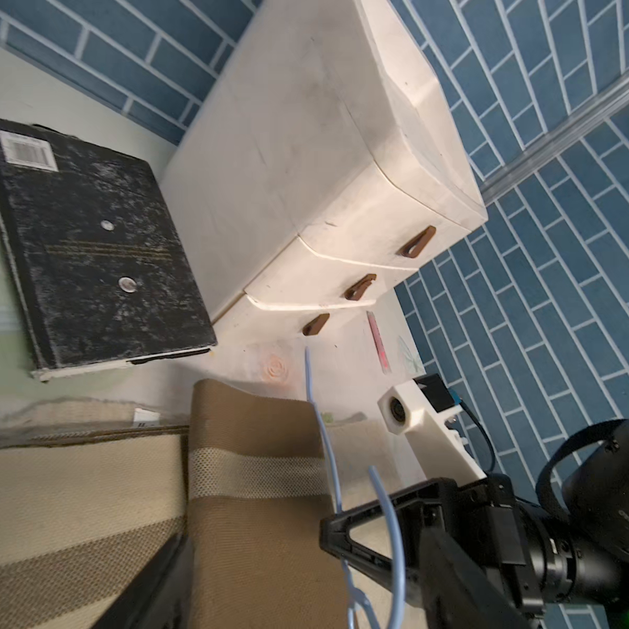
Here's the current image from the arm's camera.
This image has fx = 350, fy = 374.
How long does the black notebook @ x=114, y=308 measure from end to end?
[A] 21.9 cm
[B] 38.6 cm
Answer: A
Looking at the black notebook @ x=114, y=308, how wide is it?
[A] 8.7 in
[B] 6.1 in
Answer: B
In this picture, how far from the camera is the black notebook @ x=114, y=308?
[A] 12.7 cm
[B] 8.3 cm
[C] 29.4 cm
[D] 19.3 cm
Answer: C
